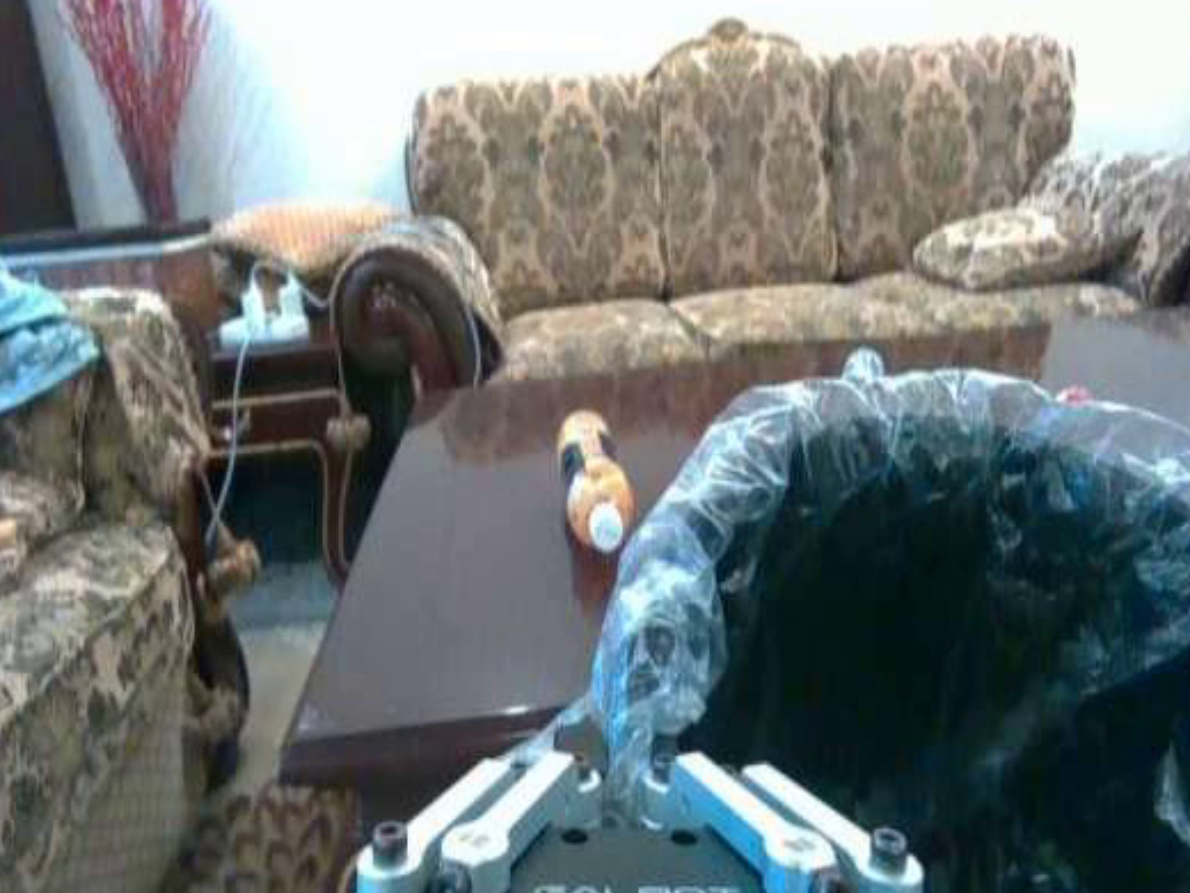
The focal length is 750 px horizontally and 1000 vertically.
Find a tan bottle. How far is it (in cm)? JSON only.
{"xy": [598, 488], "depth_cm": 72.3}
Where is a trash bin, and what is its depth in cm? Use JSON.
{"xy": [994, 610], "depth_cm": 26.2}
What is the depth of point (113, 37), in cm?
212.6
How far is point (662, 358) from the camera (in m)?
1.737
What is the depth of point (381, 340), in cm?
170.5
